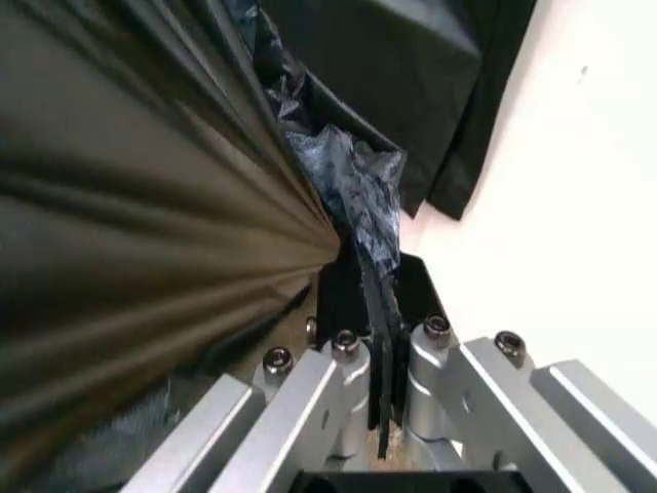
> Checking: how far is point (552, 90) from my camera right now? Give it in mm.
228mm
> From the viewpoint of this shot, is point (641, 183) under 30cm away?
Yes
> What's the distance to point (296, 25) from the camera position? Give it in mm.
296mm
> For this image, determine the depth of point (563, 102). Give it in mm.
226mm
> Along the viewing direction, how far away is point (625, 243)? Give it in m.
0.230m
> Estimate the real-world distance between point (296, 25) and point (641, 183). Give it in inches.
10.8in
